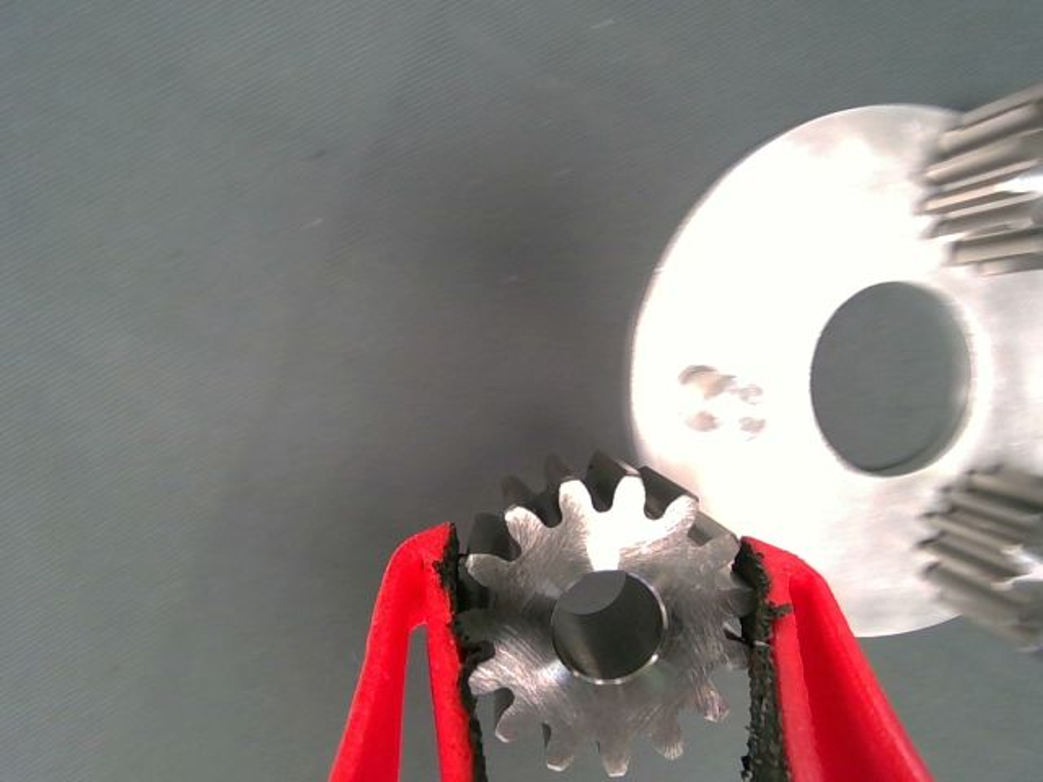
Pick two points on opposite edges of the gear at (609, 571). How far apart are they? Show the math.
True span ≈ 3.8 cm
Opposite edges: (594, 740), (619, 464)
Span in pixels = sqrt((619 - 594)^2 + (740 - 464)^2) = 277 px
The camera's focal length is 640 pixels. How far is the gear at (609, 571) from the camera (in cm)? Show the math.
Distance = focal length * true span / span in pixels = 640 * 3.8 / 277 = 8.8 cm
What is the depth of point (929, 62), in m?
0.16
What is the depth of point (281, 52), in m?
0.14
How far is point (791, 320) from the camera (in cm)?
15.5
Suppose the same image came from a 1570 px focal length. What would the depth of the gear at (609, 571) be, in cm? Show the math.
Distance = focal length * true span / span in pixels = 1570 * 3.8 / 277 = 21.5 cm
